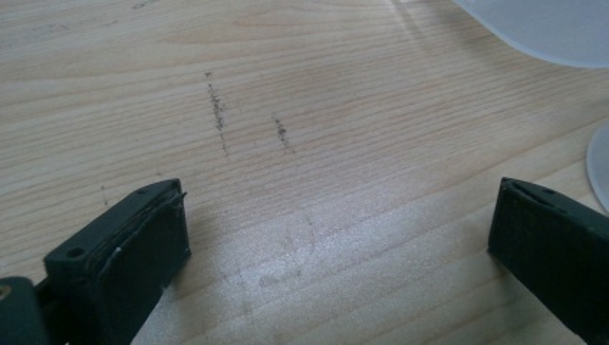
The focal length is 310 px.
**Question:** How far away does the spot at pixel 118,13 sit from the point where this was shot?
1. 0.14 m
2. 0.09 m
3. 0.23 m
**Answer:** 1

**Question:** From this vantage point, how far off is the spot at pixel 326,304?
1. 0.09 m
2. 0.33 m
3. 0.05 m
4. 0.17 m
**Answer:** 1

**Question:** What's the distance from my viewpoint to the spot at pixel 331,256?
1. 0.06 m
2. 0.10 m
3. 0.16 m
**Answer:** 2

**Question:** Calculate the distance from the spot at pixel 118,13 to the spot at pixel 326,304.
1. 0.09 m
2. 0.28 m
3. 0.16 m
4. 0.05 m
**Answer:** 3

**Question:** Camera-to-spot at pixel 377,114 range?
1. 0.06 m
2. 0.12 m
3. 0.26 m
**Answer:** 2

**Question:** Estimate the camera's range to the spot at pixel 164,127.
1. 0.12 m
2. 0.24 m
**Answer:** 1

